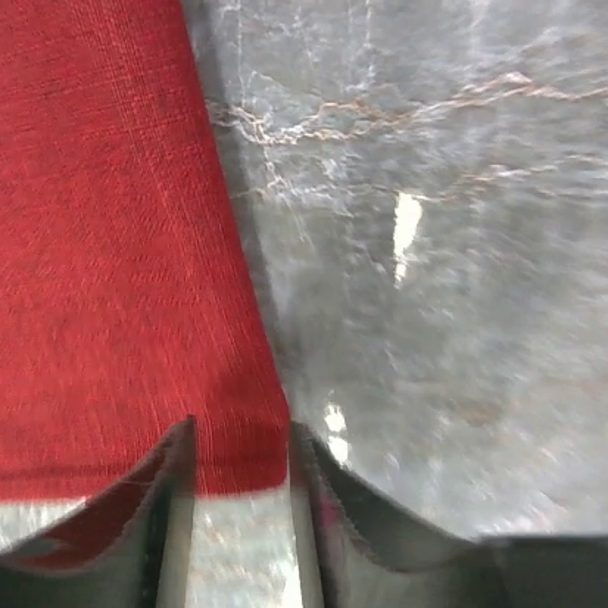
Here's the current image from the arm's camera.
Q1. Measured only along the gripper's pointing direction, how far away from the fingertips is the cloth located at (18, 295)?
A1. 3.6 cm

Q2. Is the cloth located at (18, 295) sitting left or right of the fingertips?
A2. left

